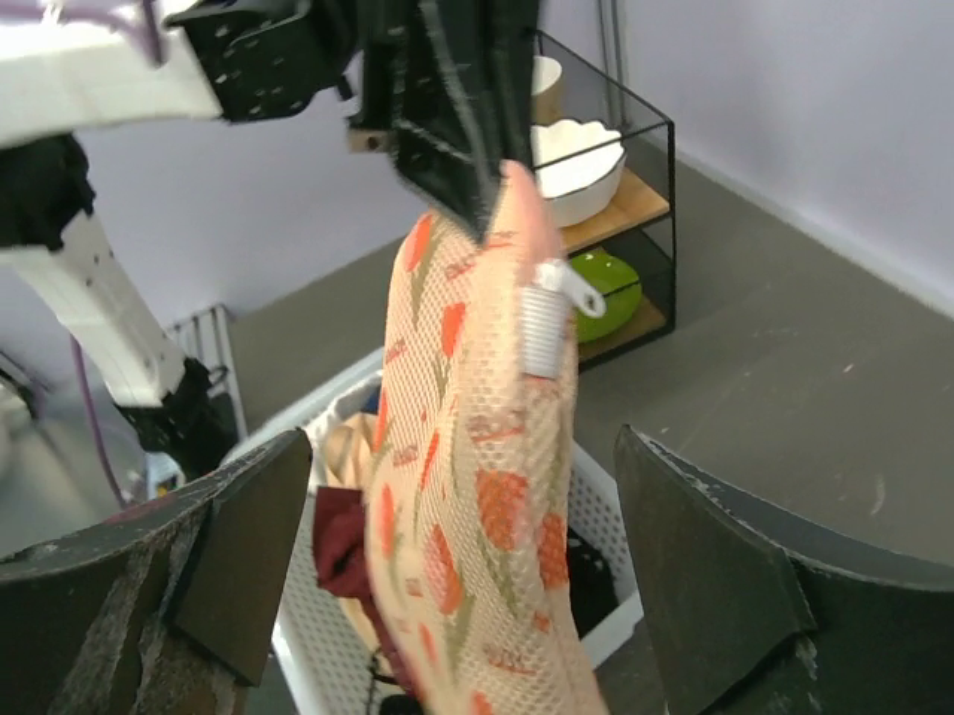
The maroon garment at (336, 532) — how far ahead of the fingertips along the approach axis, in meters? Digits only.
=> 0.110
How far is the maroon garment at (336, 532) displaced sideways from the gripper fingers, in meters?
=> 0.105 left
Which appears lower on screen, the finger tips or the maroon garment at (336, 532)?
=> the maroon garment at (336, 532)
